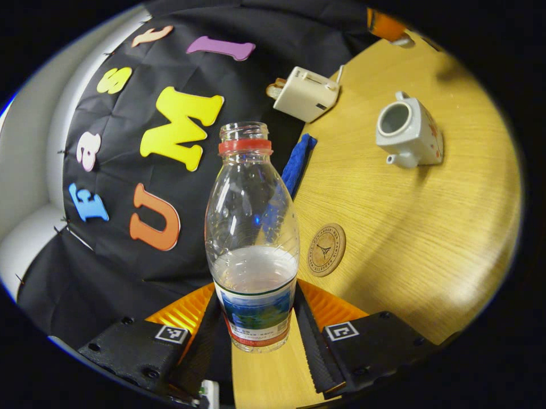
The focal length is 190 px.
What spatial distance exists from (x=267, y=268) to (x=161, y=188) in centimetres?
68.6

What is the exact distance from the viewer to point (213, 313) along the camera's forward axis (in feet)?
0.291

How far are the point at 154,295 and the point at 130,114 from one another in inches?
37.35

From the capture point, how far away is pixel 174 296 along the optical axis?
2.220ft

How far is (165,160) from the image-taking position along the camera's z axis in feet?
1.894

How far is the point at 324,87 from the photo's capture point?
379 mm

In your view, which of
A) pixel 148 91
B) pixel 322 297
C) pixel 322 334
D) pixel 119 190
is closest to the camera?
pixel 322 334

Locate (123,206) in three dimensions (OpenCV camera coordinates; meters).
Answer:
(-0.670, 0.005, 0.618)

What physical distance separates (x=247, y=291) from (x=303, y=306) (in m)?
0.039

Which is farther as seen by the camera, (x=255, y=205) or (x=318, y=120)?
(x=318, y=120)

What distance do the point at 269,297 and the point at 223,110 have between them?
650 millimetres

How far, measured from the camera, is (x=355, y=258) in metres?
0.199

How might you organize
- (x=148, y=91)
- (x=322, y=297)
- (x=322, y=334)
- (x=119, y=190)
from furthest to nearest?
(x=119, y=190)
(x=148, y=91)
(x=322, y=297)
(x=322, y=334)

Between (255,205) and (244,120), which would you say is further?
(244,120)

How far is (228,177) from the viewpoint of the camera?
9.2cm

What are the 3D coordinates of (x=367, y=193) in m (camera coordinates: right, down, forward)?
(0.128, -0.018, 0.222)

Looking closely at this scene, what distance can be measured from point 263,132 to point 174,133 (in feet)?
2.025

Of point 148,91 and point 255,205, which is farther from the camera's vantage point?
point 148,91

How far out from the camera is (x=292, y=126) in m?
0.609

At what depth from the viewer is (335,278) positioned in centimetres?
21.4

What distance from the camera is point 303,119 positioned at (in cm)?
52.5

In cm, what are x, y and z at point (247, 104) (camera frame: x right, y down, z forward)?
(-8.1, -40.3, 54.6)

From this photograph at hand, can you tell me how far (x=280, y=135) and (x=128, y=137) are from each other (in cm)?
62.3
